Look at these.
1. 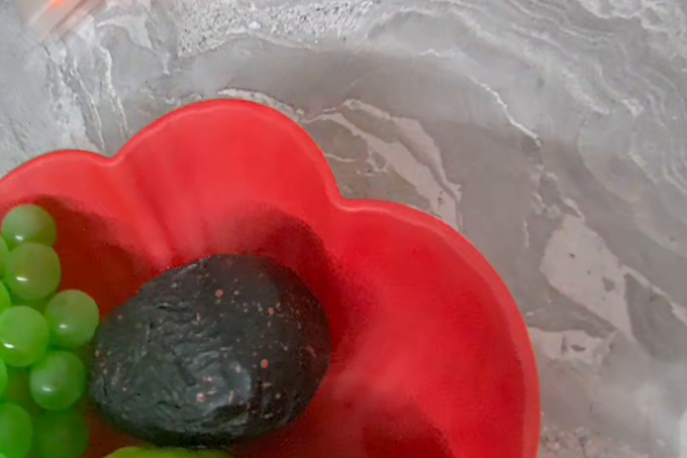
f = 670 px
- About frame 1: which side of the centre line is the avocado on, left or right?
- left
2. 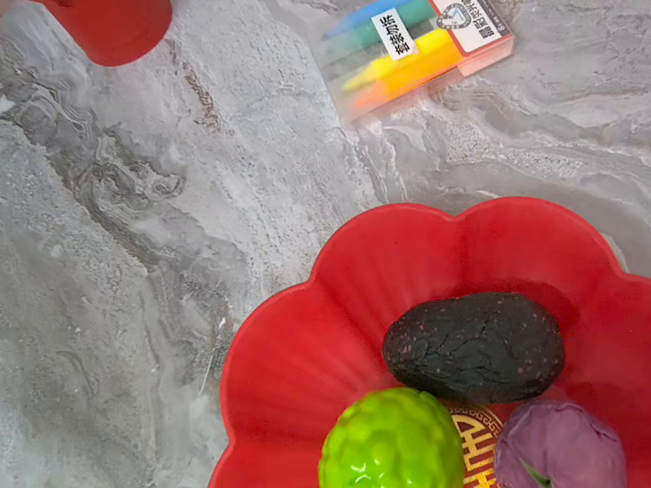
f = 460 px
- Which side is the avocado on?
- right
